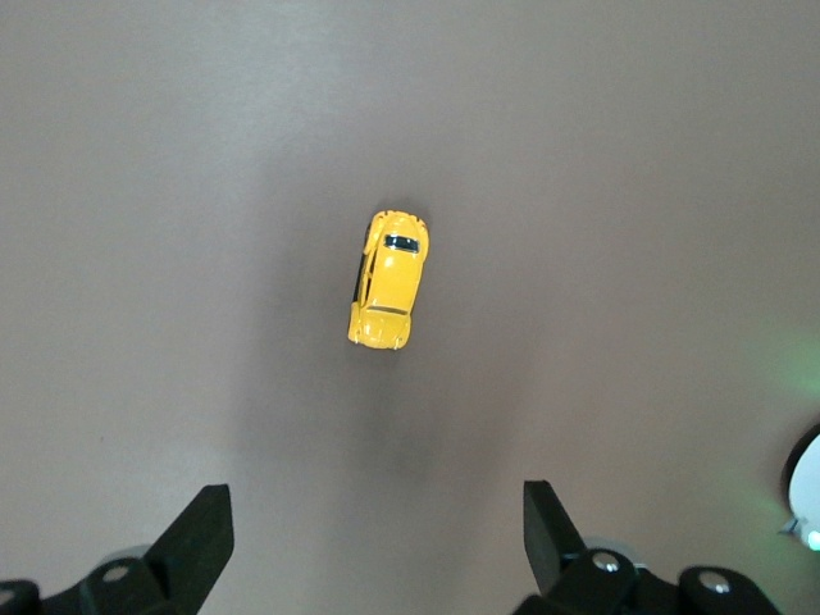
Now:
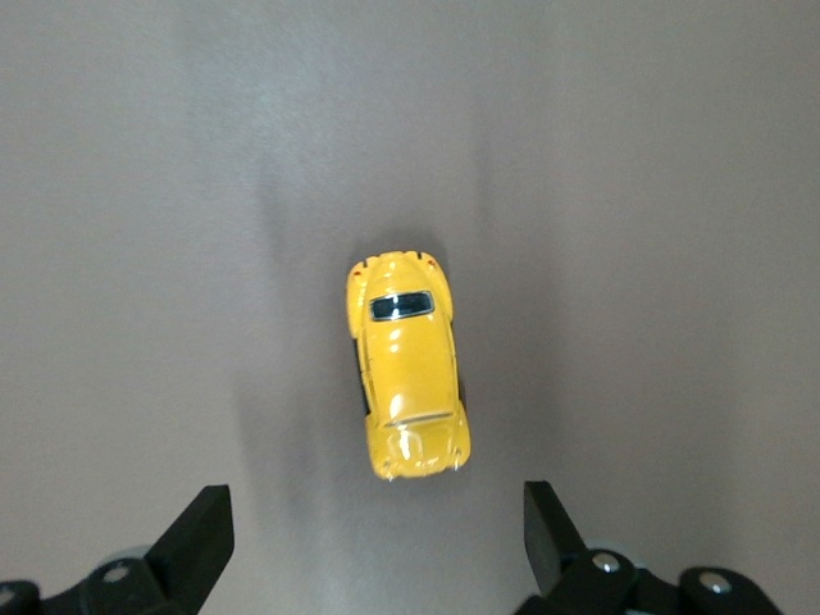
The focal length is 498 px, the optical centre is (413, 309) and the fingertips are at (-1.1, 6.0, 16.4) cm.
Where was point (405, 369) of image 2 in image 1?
[390, 280]
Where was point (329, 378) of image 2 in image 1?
[339, 273]
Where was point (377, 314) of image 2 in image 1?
[386, 243]
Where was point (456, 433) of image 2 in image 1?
[402, 329]
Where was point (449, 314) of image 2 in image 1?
[424, 257]
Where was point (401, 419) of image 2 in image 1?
[378, 307]
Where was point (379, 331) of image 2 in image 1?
[384, 253]
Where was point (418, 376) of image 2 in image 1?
[395, 286]
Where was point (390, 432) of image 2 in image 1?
[368, 313]
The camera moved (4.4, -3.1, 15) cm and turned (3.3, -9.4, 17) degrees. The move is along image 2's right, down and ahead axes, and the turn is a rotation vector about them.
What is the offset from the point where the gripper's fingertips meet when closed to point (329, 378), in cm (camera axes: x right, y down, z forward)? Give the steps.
Same point in image 1: (339, 273)
Lens distortion: small
With the camera's turn undone = (339, 273) rotated by (-3.3, 9.4, -17) degrees = (417, 313)
Disparity in x = 417 - 329 = 88 px
Pixels from centre = 417 - 413 = 4 px
Depth = (focal length * move right - pixels from centre * move ahead) / disparity = (498 * 4.4 - 4 * 15) / 88 = (2191.2 - 60) / 88 = 2131.2 / 88 = 24.2 cm
Right of the camera = (x - centre x) * depth / focal length = (329 - 413) * 24.2 / 498 = -4.1 cm
Down from the camera = (y - centre y) * depth / focal length = (378 - 309) * 24.2 / 498 = 3.4 cm
Offset = (right, down, depth) - fingertips = (-4.1, 3.4, 24.2) - (-1.1, 6.0, 16.4) = (-3.0, -2.6, 7.8) cm
If I closed now, would that point be between the fingertips? no
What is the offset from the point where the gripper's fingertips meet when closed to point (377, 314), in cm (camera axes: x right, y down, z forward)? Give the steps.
Same point in image 1: (386, 243)
Lens distortion: small
With the camera's turn undone = (386, 243) rotated by (-3.3, 9.4, -17) degrees = (453, 270)
Disparity in x = 453 - 377 = 76 px
Pixels from centre = 453 - 413 = 40 px
Depth = (focal length * move right - pixels from centre * move ahead) / disparity = (498 * 4.4 - 40 * 15) / 76 = (2191.2 - 600) / 76 = 1591.2 / 76 = 20.9 cm
Right of the camera = (x - centre x) * depth / focal length = (377 - 413) * 20.9 / 498 = -1.5 cm
Down from the camera = (y - centre y) * depth / focal length = (314 - 309) * 20.9 / 498 = 0.2 cm
Offset = (right, down, depth) - fingertips = (-1.5, 0.2, 20.9) - (-1.1, 6.0, 16.4) = (-0.4, -5.8, 4.5) cm
If I closed now, would that point be between the fingertips? no
